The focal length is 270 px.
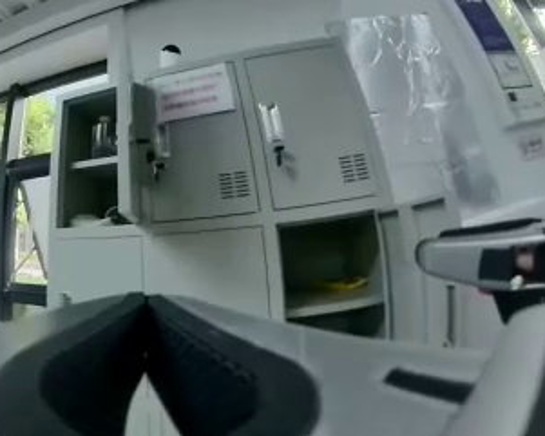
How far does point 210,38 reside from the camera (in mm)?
1170

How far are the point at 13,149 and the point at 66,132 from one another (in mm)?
1221

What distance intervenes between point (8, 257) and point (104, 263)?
127.9cm

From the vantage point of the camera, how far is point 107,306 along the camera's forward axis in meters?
0.088

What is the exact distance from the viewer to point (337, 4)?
4.148 ft

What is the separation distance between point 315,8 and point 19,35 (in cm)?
180.8

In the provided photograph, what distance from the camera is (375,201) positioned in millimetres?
699

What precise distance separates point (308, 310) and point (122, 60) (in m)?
1.348

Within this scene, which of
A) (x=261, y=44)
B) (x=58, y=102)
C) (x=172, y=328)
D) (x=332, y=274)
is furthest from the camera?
(x=261, y=44)

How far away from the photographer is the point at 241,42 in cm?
118.6

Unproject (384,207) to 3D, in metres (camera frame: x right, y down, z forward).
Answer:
(0.256, -0.019, 0.668)

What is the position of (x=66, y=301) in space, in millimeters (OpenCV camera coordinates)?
(-509, 253, 581)

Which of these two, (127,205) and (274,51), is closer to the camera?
(127,205)

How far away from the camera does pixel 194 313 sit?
93mm

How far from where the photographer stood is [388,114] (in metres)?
0.807

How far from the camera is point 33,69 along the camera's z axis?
3.753ft

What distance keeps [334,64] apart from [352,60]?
13.2cm

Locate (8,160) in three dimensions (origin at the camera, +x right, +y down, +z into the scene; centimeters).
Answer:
(-165.5, -31.0, 116.0)

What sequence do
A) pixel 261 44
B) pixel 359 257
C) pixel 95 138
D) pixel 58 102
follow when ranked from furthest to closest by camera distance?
pixel 261 44 > pixel 359 257 > pixel 95 138 > pixel 58 102

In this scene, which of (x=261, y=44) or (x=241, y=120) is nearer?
(x=241, y=120)

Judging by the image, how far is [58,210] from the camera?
0.598 m

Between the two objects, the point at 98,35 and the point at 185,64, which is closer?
the point at 185,64

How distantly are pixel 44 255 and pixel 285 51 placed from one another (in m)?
1.850
